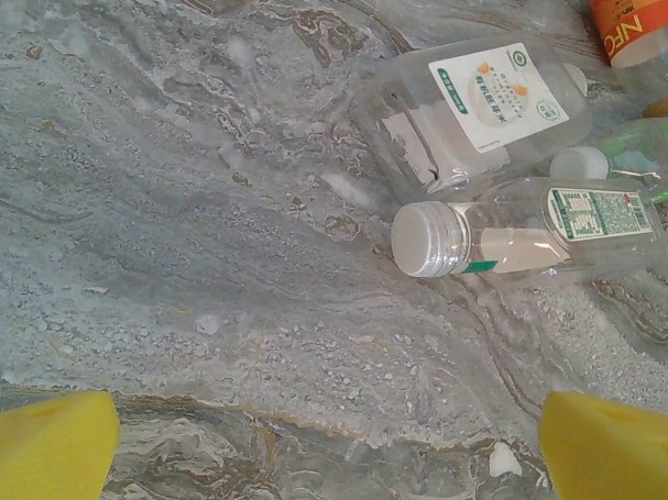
Input: Is the claim 'the orange-label bottle at pixel (627, 14) is not on the left side of the photo' correct?
Options: no | yes
Output: yes
Input: With only the camera's flash as light, would the orange-label bottle at pixel (627, 14) receive more flash light than the white-labelled bottle at pixel (539, 231)?
Options: yes | no
Output: no
Input: If the hand sits mid-frame, which side of it, left or right, has less room to spare because of the orange-label bottle at pixel (627, 14)?
Options: right | left
Output: right
